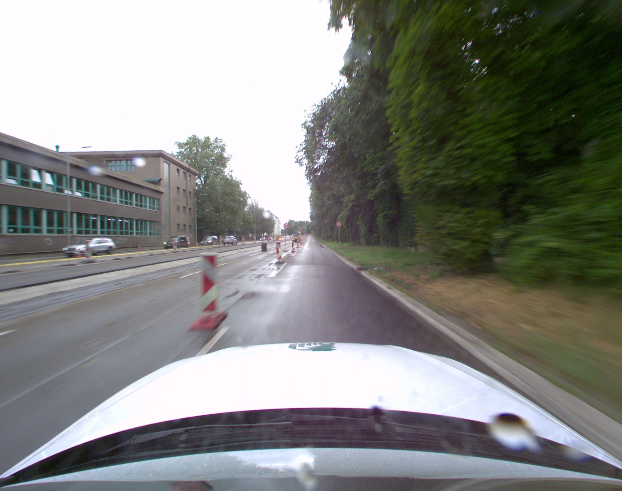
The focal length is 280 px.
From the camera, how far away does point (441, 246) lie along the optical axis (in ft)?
24.1

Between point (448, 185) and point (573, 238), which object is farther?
point (448, 185)

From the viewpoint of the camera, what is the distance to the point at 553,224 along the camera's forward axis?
17.3ft

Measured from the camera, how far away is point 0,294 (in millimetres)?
7486

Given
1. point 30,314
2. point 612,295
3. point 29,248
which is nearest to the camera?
point 612,295

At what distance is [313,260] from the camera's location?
18.2 metres

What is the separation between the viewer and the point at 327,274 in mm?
11390

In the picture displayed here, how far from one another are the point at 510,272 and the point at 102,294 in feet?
31.3

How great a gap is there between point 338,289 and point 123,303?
520 cm

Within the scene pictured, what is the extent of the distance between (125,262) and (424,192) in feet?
51.4

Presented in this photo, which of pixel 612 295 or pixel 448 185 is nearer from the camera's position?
pixel 612 295

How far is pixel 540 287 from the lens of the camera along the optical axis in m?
5.36

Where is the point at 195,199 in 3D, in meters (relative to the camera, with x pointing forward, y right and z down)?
(64.93, -26.52, -10.44)

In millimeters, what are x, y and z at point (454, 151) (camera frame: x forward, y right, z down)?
(6485, 3296, -2131)

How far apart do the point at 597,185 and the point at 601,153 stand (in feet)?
3.90

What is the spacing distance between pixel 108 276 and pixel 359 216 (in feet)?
84.7

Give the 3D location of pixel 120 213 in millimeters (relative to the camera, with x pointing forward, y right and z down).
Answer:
(39025, -26426, -4326)

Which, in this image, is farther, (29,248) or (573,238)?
(29,248)

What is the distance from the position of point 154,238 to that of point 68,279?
41.8 metres

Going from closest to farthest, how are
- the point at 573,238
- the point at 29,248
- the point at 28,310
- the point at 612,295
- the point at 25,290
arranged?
the point at 612,295
the point at 573,238
the point at 28,310
the point at 25,290
the point at 29,248

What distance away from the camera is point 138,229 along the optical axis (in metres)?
43.5

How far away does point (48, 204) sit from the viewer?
28.2 meters

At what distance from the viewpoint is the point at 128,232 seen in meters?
41.0
